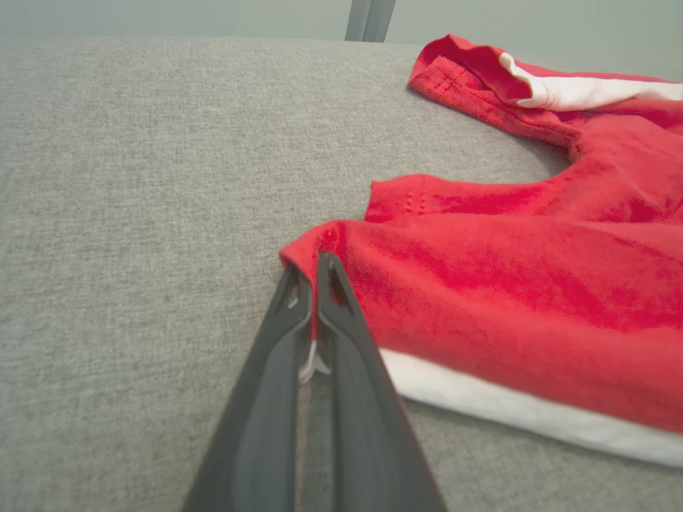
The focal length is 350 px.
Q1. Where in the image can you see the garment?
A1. (523, 284)

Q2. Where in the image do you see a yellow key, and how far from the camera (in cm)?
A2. I don't see any yellow key in this image.

